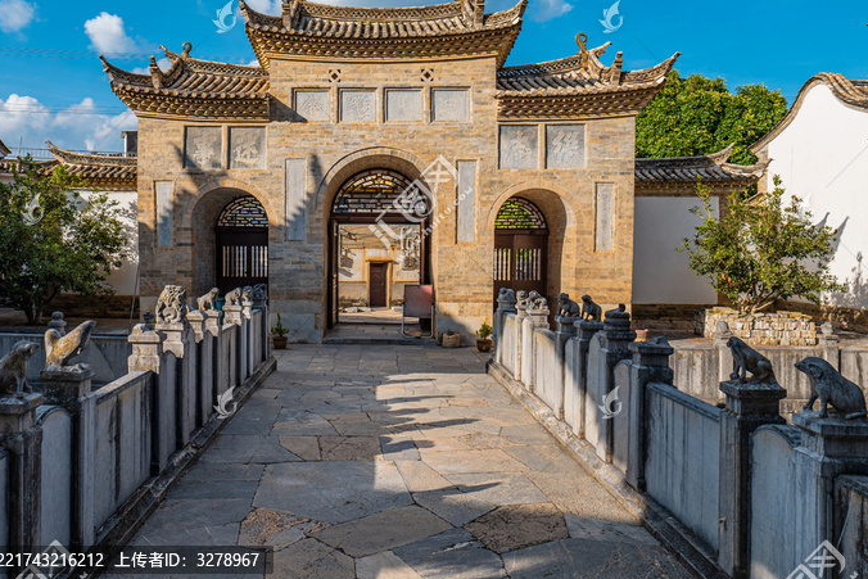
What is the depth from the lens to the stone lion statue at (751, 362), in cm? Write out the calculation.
Opposite edges: (730, 375), (774, 375)
Real span across the view ≈ 25.9 cm
Apparent span = 774 - 730 = 44 px
Focal length ≈ 580 px
Depth = focal length * real span / apparent span = 580 * 25.9 / 44 = 341.4 cm
